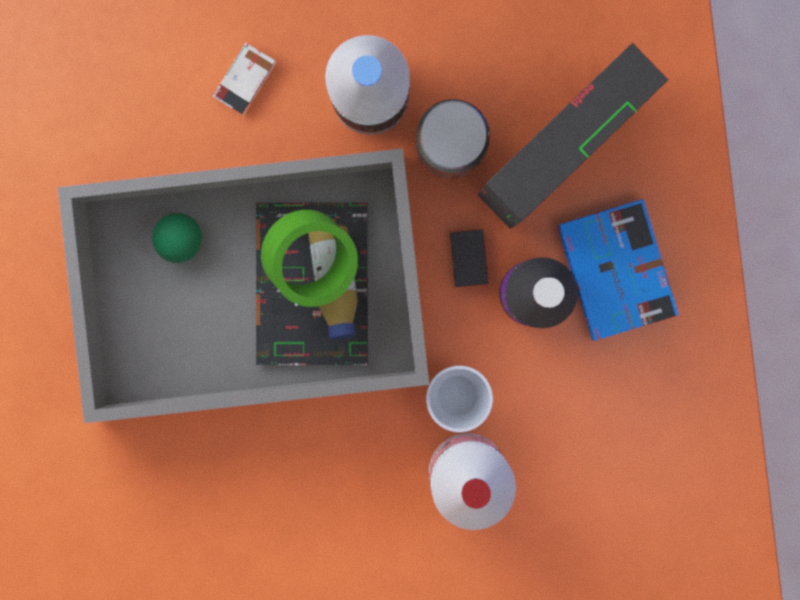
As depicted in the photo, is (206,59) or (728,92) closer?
(206,59)

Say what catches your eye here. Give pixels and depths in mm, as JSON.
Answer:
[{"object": "block", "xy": [469, 258], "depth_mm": 2672}, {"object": "cup", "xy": [459, 398], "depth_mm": 2689}]

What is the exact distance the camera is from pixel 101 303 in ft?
8.826

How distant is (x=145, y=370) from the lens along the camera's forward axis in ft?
8.826

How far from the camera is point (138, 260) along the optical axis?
269.0 cm

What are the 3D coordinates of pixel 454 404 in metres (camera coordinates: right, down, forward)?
(0.062, 0.119, 2.689)

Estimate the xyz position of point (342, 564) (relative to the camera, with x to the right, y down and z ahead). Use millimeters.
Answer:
(-66, 303, 2693)

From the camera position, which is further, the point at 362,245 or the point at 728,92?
the point at 728,92

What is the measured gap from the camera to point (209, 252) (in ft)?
8.826

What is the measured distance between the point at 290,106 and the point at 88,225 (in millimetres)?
268

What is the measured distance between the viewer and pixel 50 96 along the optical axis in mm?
2693

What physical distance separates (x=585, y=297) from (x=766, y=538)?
35.0 centimetres

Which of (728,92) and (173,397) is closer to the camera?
(173,397)

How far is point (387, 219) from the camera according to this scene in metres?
2.690

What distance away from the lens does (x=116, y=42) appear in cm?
269.3

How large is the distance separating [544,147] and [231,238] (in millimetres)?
442

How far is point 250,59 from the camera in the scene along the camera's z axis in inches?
105.00

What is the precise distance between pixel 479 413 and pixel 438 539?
0.164 meters
